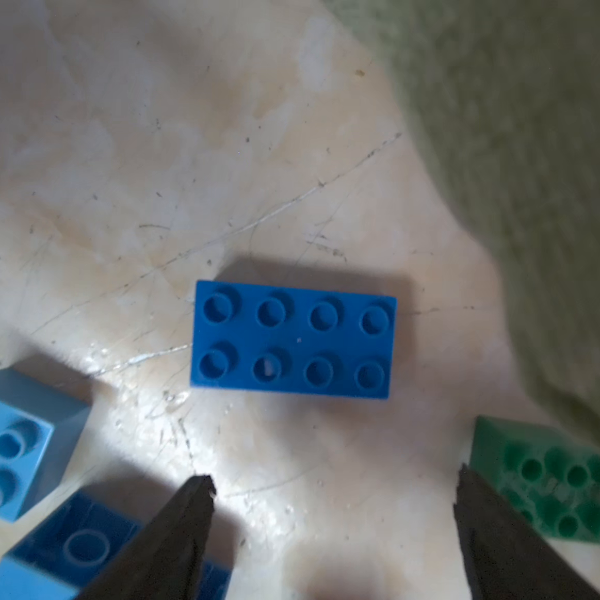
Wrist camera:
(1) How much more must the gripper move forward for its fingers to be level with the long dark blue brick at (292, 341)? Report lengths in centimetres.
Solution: 3.3
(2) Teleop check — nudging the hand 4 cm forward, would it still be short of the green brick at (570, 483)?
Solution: No.
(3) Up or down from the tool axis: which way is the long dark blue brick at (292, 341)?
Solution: up
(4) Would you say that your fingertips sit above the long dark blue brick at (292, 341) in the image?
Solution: No.
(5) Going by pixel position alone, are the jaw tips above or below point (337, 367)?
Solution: Below.
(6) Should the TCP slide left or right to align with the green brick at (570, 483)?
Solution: right
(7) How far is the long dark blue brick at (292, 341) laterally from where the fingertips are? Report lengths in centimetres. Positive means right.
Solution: -1.3
